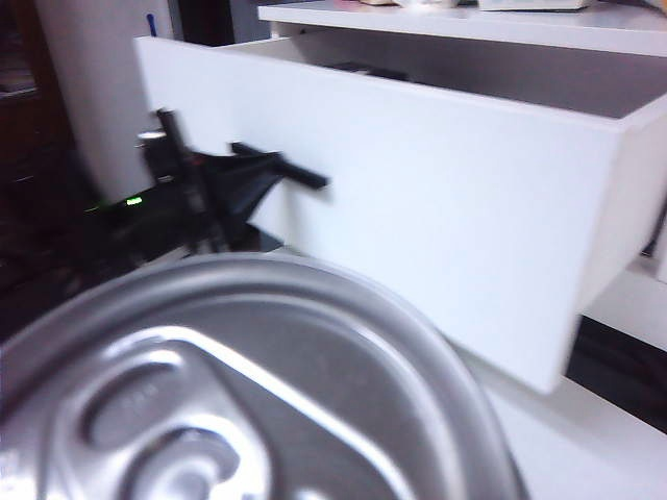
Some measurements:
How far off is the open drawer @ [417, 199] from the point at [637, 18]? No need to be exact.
31 centimetres.
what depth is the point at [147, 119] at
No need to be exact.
232 centimetres.
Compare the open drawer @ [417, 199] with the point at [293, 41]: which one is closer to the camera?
The open drawer @ [417, 199].
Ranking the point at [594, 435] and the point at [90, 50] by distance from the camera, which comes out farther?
The point at [90, 50].
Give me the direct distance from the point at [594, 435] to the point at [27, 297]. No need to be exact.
49 centimetres.
